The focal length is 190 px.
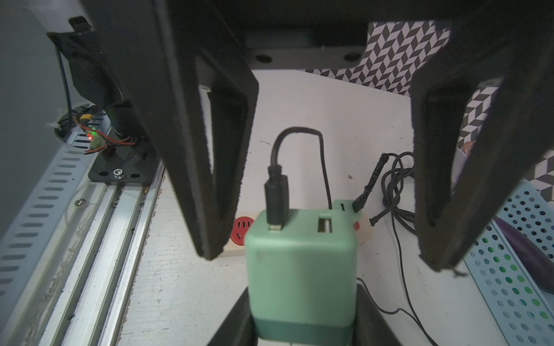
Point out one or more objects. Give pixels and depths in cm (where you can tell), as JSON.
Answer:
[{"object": "green adapter", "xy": [299, 269]}, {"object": "black USB plug", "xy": [277, 198], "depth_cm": 7.0}]

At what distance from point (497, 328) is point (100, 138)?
0.665m

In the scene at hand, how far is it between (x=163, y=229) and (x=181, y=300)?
0.087 m

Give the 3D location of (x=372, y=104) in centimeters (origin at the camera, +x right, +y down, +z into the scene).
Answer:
(25.1, -21.3, 57.9)

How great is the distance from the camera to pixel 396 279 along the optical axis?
0.315m

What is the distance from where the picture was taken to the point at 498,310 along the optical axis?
0.313 metres

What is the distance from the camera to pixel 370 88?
24.49 inches

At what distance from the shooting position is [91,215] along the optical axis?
0.796 feet

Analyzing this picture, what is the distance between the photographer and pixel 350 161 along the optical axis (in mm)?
424

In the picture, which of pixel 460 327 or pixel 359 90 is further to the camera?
pixel 359 90

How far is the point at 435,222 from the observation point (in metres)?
0.074

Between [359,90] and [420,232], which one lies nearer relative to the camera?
[420,232]

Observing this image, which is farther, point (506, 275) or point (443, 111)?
point (506, 275)

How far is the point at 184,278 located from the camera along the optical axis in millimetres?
238

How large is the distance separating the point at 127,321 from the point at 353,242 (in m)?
0.270

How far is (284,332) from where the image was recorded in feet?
0.243

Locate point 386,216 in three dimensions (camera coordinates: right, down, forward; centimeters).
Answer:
(18.7, 6.5, 37.2)

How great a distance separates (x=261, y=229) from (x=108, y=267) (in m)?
0.263
